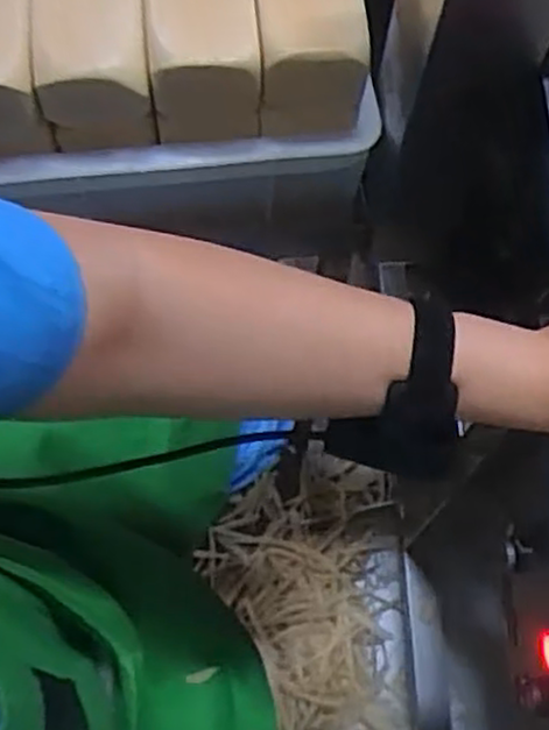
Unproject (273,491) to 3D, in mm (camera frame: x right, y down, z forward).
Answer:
(0, 168, 1176)

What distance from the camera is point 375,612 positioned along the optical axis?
1.141 m

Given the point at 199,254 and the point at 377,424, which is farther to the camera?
the point at 377,424

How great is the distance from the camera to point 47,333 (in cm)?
33.4

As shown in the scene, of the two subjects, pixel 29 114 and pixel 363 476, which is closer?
pixel 29 114

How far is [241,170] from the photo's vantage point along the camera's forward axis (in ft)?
2.031

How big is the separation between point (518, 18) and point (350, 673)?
843 mm

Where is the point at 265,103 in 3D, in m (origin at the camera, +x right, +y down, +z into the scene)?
(-0.006, -0.179, 0.585)

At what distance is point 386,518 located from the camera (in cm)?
117.4

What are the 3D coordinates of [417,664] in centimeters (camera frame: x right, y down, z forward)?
(17.2, 35.5, 104.9)

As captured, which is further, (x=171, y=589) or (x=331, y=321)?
(x=171, y=589)

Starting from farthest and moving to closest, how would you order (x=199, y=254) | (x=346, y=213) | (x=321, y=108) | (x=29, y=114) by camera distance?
(x=346, y=213) > (x=321, y=108) > (x=29, y=114) > (x=199, y=254)

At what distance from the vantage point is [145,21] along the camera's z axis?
530 millimetres

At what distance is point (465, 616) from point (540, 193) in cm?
68.3

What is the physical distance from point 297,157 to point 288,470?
2.087ft

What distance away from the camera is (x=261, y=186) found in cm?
64.5

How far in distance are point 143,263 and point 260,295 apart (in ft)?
0.184

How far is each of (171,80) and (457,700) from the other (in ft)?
2.949

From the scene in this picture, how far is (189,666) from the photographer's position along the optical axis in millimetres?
649

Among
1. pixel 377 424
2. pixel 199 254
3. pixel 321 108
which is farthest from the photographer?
pixel 321 108

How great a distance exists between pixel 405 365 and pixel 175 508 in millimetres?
271

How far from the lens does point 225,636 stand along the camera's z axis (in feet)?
2.204

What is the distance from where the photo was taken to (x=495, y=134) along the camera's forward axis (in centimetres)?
61.6
